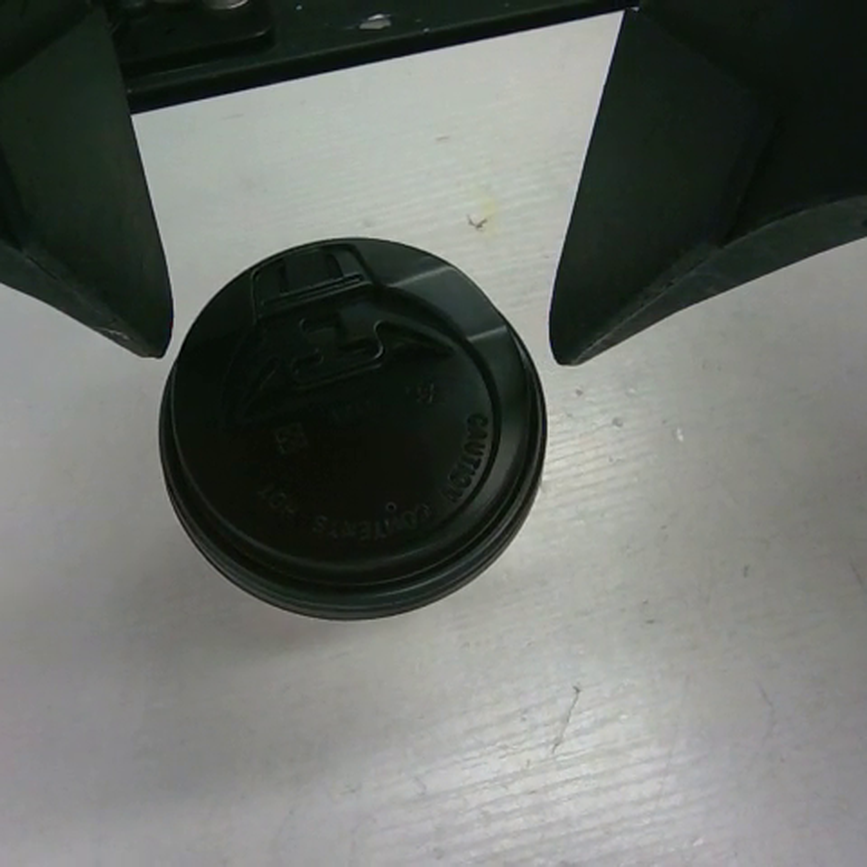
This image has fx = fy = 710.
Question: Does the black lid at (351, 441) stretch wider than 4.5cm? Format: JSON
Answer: {"result": true}

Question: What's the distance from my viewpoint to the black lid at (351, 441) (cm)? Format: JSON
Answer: {"result_cm": 15.1}

